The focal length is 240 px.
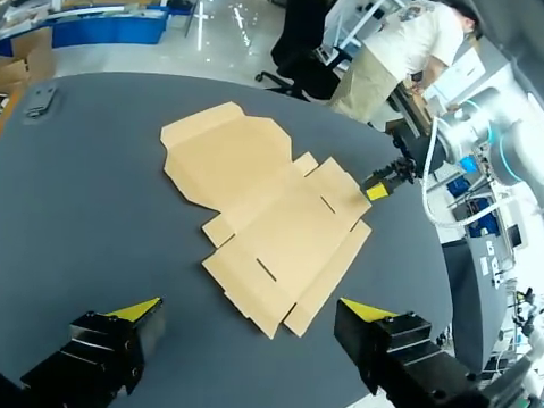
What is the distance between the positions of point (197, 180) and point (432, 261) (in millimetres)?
691

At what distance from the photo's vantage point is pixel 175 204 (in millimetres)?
328

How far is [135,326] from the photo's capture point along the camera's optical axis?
0.073m

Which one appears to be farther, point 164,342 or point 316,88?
point 316,88

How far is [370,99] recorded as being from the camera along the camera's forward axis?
1.094 m

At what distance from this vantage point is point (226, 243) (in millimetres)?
337

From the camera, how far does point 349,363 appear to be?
340 millimetres

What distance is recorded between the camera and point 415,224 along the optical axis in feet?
2.035

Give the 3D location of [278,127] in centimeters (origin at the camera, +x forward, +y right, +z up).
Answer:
(50.5, 1.7, 16.7)

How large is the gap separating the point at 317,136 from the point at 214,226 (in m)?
0.351

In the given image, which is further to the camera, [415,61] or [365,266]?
[415,61]

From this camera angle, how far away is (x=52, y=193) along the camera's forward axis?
0.781 feet

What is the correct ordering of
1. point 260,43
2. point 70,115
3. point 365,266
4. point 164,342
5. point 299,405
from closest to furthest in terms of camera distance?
1. point 164,342
2. point 299,405
3. point 70,115
4. point 365,266
5. point 260,43

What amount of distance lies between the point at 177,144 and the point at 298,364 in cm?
40.4

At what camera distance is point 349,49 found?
240.4 centimetres

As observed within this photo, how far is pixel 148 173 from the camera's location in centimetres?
32.7

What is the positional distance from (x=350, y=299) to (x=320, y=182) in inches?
9.40

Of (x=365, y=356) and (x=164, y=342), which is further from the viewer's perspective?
(x=164, y=342)

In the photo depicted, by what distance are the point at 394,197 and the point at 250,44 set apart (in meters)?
2.350

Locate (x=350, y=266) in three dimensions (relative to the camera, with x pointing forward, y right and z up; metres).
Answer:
(0.429, 0.152, -0.117)

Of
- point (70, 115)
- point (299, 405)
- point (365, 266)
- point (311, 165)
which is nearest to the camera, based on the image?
point (299, 405)

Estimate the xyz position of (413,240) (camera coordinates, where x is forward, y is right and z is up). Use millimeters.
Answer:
(584, 403, -94)

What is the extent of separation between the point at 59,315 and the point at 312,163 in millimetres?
523
